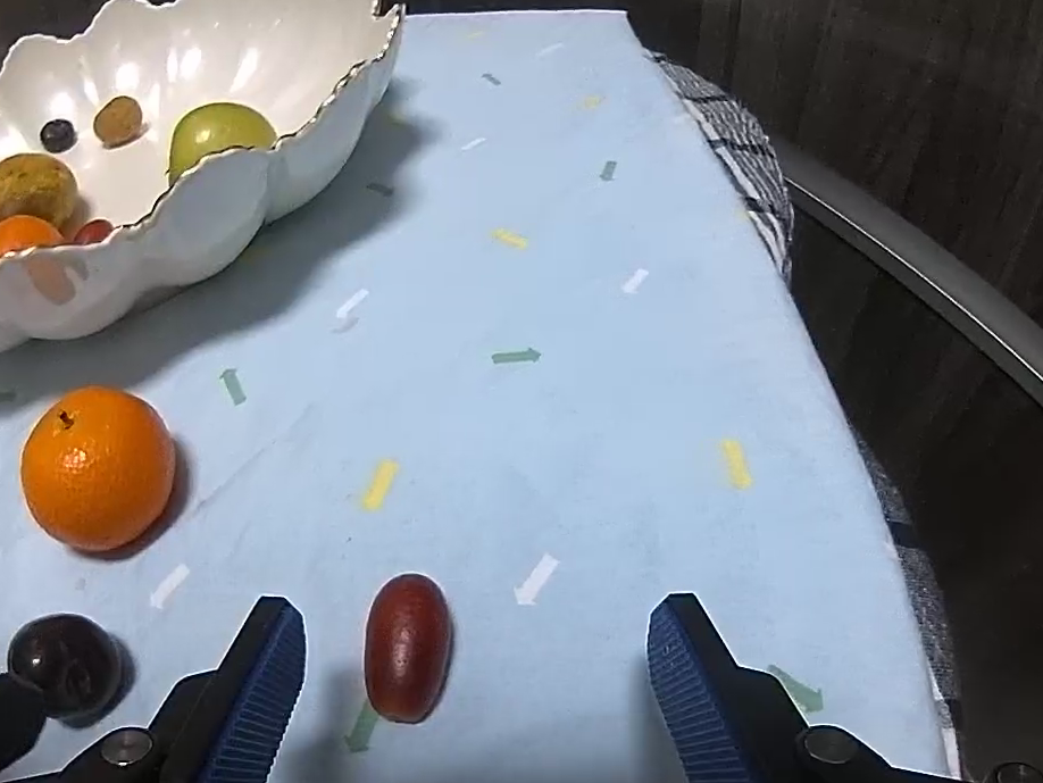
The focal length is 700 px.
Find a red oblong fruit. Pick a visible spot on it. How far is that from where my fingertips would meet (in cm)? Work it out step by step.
Where the fingertips would meet: pixel (478, 612), depth ≈ 12.9 cm
Red oblong fruit: pixel (406, 648), depth ≈ 14.1 cm
Forward = object depth - fingertip depth = 14.1 - 12.9 = 1.2 cm
Right of the fingertips ≈ -1.5 cm
Down from the fingertips ≈ 1.2 cm
Total distance = √(forward² + right² + down²) = √(1.2² + (-1.5)² + 1.2²) = 2.3 cm
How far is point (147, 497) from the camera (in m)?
0.168
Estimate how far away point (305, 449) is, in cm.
19.4
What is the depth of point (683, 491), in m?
0.174
